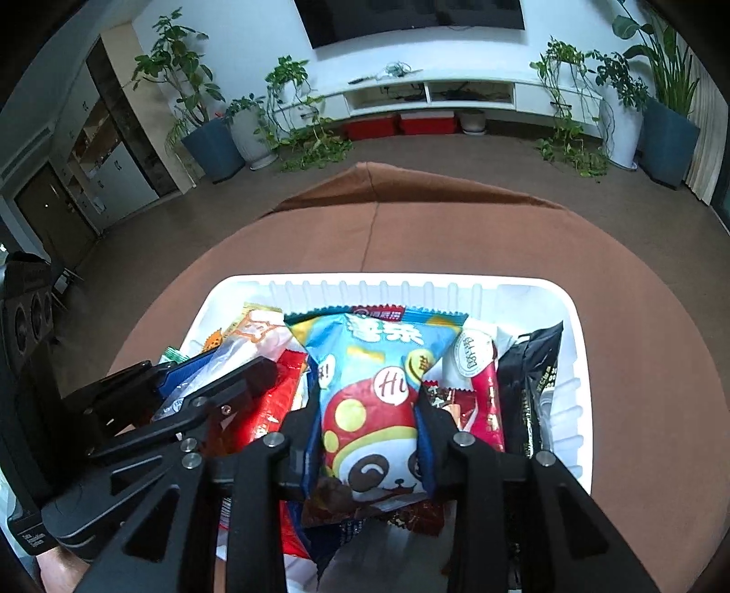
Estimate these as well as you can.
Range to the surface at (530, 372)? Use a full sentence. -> The distance from the camera to the surface at (530, 372) is 11.6 cm.
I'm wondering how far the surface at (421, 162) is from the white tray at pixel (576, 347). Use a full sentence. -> Going straight from the white tray at pixel (576, 347) to the surface at (421, 162) covers 141.7 cm.
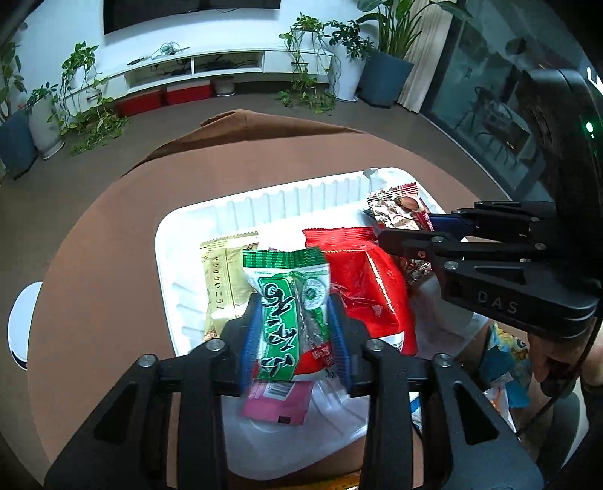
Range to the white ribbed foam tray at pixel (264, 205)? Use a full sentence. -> The distance from the camera to the white ribbed foam tray at pixel (264, 205) is 20.3 cm.
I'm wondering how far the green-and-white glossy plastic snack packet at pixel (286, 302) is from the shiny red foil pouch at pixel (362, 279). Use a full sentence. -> Going straight from the shiny red foil pouch at pixel (362, 279) to the green-and-white glossy plastic snack packet at pixel (286, 302) covers 4.9 cm.
